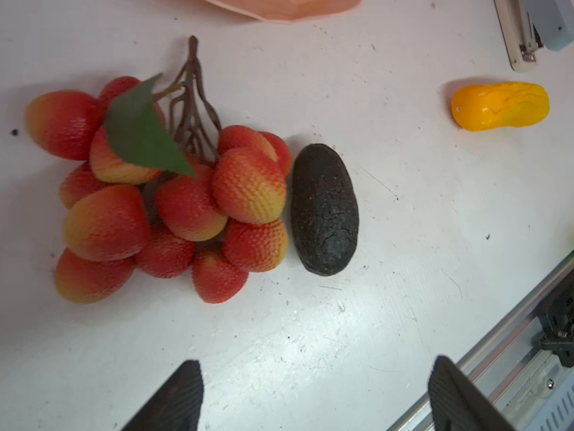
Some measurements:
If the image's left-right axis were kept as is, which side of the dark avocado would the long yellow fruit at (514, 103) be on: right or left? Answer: right
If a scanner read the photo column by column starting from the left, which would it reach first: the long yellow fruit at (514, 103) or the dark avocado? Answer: the dark avocado
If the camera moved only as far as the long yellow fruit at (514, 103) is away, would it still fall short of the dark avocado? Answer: no
